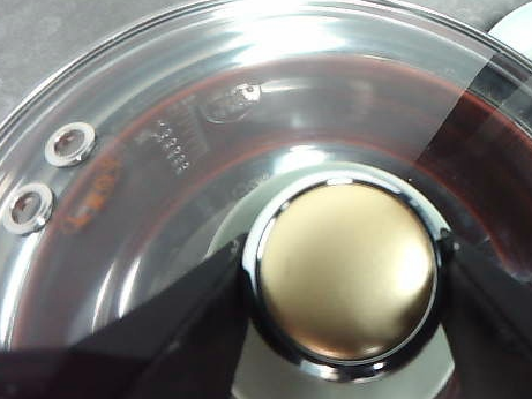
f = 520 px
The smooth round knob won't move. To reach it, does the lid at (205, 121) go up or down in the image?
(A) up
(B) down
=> (B)
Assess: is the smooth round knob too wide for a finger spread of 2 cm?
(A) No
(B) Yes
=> (B)
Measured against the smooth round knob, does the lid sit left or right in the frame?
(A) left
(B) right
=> (A)
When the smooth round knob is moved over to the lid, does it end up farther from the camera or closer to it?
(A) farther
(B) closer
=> (A)
